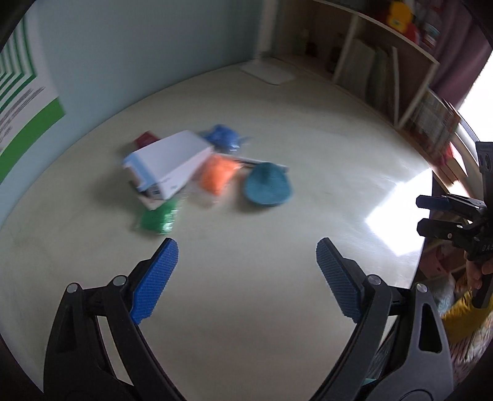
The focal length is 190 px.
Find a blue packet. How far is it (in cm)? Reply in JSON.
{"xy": [223, 137], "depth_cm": 29.1}
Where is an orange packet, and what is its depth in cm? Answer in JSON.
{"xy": [217, 174], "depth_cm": 25.4}
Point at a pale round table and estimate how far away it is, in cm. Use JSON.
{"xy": [277, 308], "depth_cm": 18.9}
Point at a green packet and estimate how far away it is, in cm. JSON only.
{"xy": [157, 216], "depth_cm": 22.2}
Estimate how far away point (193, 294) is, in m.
0.189
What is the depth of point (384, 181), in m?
0.308
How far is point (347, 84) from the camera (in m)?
0.485
